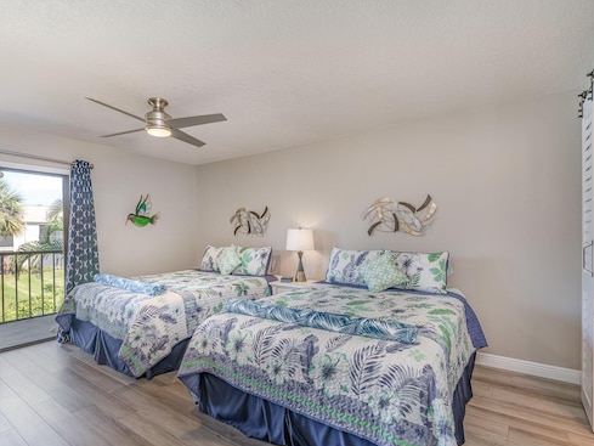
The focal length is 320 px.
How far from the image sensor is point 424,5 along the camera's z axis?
174 centimetres

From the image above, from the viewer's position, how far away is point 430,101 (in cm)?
298

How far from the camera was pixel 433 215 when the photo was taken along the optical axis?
3.39 metres

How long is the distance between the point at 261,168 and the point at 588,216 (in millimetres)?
3649

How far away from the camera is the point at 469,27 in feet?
6.31

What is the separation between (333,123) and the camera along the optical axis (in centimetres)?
353

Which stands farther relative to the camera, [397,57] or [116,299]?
[116,299]

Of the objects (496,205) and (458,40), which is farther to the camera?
(496,205)

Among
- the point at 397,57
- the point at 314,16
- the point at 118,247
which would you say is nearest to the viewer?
the point at 314,16

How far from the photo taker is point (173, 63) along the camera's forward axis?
225cm

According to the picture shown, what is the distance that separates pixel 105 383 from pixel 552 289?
156 inches

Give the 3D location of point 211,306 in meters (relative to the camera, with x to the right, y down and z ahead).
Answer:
(-0.87, 0.86, 3.21)

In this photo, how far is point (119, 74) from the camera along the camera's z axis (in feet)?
7.78

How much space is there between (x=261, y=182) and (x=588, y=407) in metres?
4.05

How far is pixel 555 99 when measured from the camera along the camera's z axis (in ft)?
9.44

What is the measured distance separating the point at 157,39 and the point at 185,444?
8.11 ft

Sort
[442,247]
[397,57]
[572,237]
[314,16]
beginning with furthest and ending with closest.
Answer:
[442,247] → [572,237] → [397,57] → [314,16]

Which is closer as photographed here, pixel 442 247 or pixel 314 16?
pixel 314 16

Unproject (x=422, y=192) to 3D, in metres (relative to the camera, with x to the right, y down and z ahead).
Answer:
(1.32, -0.32, 3.46)

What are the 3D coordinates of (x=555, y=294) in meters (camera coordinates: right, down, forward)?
(2.26, 0.63, 2.83)

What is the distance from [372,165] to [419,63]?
154 cm

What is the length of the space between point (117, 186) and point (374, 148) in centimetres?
348

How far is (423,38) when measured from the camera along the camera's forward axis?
2019mm
